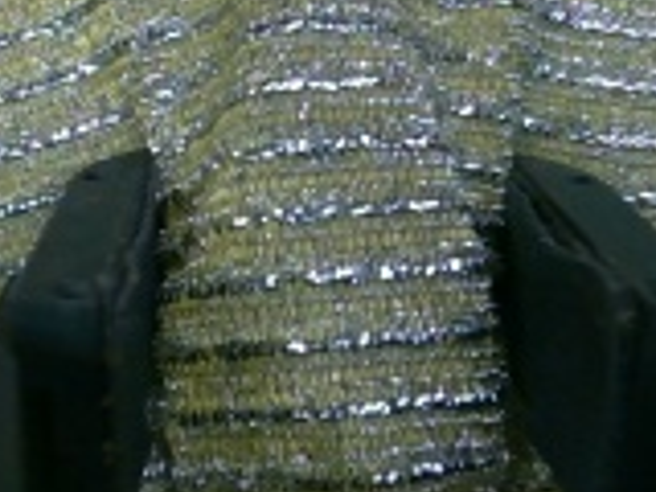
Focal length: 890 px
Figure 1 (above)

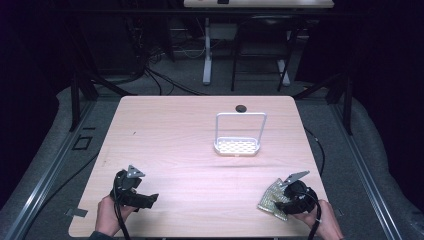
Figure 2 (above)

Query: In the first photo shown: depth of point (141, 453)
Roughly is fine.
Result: approximately 3 inches
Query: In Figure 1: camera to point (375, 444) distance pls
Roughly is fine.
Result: approximately 3 inches
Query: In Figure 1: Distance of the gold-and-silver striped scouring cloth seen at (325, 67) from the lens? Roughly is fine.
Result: approximately 3 inches
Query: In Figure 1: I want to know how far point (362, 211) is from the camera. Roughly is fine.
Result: approximately 3 inches
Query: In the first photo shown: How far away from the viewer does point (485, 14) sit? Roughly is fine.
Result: approximately 4 inches
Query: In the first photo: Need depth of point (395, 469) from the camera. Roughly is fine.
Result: approximately 3 inches
